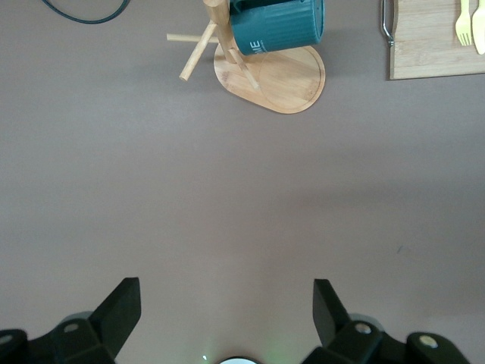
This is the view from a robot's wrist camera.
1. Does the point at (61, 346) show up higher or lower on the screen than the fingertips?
lower
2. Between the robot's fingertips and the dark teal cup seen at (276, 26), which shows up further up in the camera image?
the dark teal cup seen at (276, 26)
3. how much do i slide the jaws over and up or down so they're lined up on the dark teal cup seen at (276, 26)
right: 4.6 cm, up: 22.7 cm
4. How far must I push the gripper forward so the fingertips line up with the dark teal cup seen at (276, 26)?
around 18.7 cm
